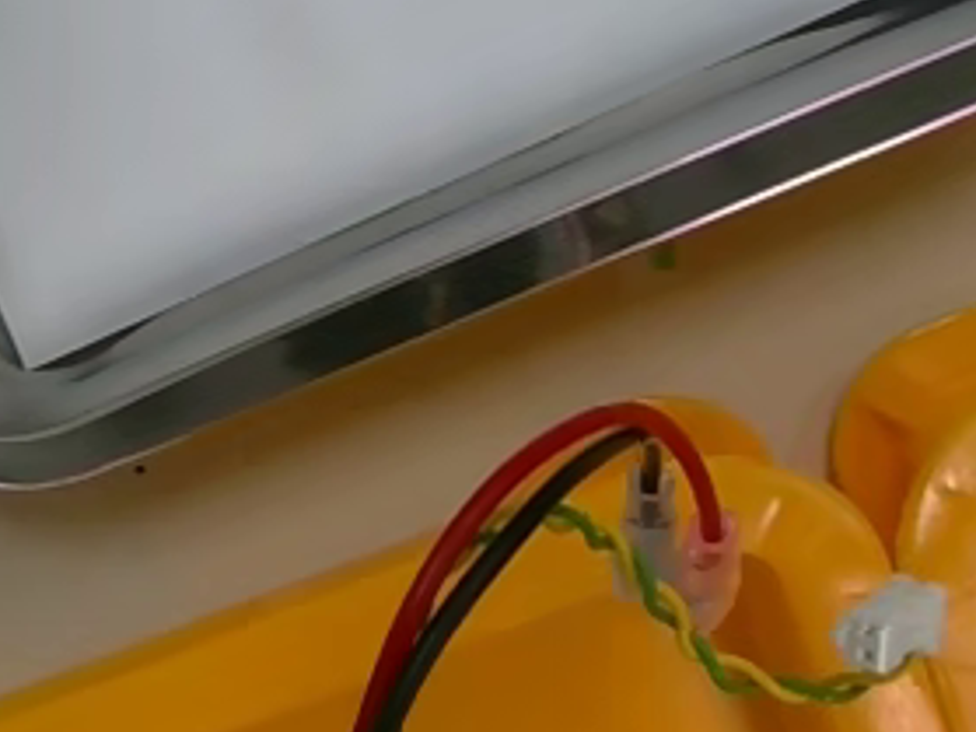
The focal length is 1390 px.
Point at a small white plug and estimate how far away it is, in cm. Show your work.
Location: (904, 621)
Edges: (846, 661), (945, 595)
Span in pixels = sqrt((945 - 846)^2 + (661 - 595)^2) = 119 px
Actual span: about 1.7 cm
Depth = focal length * actual span / span in pixels = 1390 * 1.7 / 119 = 19.9 cm
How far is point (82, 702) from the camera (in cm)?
22.1
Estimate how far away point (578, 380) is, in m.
0.27
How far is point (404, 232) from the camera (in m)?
0.25
